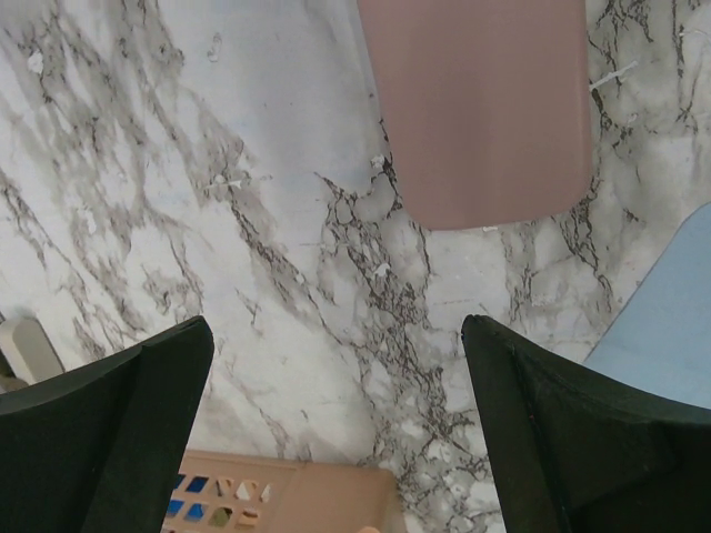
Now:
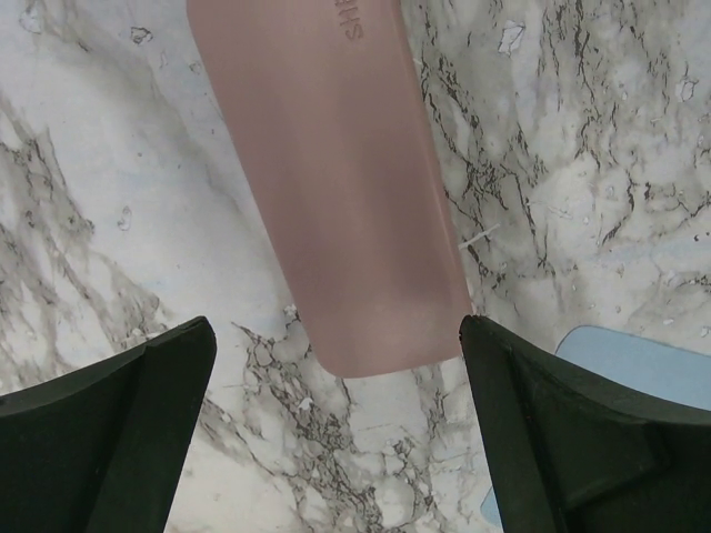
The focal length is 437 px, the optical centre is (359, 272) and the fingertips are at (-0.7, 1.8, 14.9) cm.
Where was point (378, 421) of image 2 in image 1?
[456, 296]
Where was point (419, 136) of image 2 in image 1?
out of view
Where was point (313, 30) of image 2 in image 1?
out of view
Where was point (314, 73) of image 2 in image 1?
out of view
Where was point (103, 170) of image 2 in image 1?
out of view
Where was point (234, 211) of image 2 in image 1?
[329, 40]
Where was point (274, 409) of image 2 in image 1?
[349, 273]
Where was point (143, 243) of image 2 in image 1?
[232, 77]
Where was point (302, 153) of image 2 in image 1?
out of view
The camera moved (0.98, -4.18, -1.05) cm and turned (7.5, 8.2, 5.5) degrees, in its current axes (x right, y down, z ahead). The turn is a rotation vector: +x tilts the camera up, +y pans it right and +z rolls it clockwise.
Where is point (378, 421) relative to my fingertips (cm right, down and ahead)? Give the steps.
Same point in image 1: (456, 296)
Lens distortion: small
Without the rotation = (456, 296) rotated by (-7.5, -8.2, -5.5) degrees = (397, 347)
Shift in y = 347 - 421 = -74 px
Pixels from centre = 347 - 272 = 75 px
Depth = (focal length * move down - pixels from centre * move ahead) / shift = (437 * (-4.18) - 75 * (-1.05)) / (-74) = (-1826.66 - (-78.75)) / (-74) = -1747.91 / (-74) = 23.6 cm
Right of the camera = (x - centre x) * depth / focal length = (378 - 359) * 23.6 / 437 = 1.0 cm
Down from the camera = (y - centre y) * depth / focal length = (421 - 272) * 23.6 / 437 = 8.0 cm
Offset = (right, down, depth) - fingertips = (1.0, 8.0, 23.6) - (-0.7, 1.8, 14.9) = (1.7, 6.2, 8.7) cm
Between the fingers? no
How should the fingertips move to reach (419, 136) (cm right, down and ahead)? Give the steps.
Same point in image 1: out of view, so can't triangulate
Estimated depth: about 15.2 cm
Right of the camera = (x - centre x) * depth / focal length = (419 - 359) * 15.2 / 437 = 2.1 cm
Down from the camera = (y - centre y) * depth / focal length = (136 - 272) * 15.2 / 437 = -4.7 cm
Offset = (right, down, depth) - fingertips = (2.1, -4.7, 15.2) - (-0.7, 1.8, 14.9) = (2.8, -6.5, 0.3) cm
Between the fingers? no
